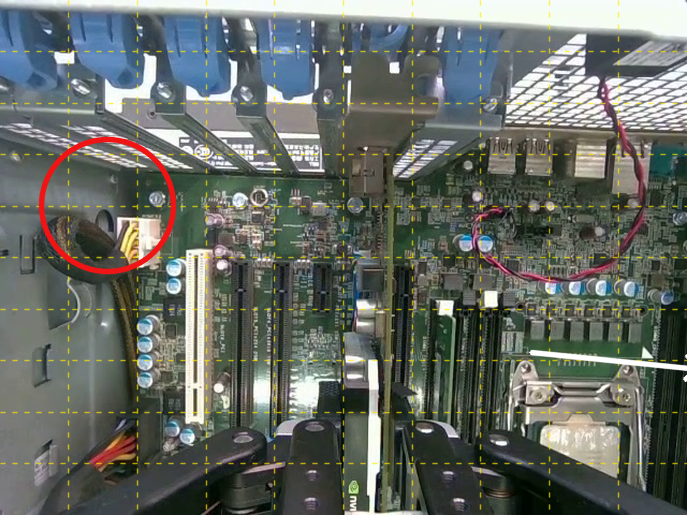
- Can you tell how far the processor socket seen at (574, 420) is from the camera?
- 22.0 centimetres
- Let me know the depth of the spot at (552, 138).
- 19.2 centimetres
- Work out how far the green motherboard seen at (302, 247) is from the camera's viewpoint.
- 21.7 centimetres
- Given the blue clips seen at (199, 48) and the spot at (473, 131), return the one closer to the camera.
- The blue clips seen at (199, 48)
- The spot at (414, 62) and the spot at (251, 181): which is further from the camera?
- The spot at (251, 181)
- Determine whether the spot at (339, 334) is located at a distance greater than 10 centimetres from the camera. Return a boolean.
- True
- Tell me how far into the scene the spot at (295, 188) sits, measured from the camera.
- 21.5 centimetres
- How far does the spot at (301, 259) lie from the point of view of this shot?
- 21.7 centimetres
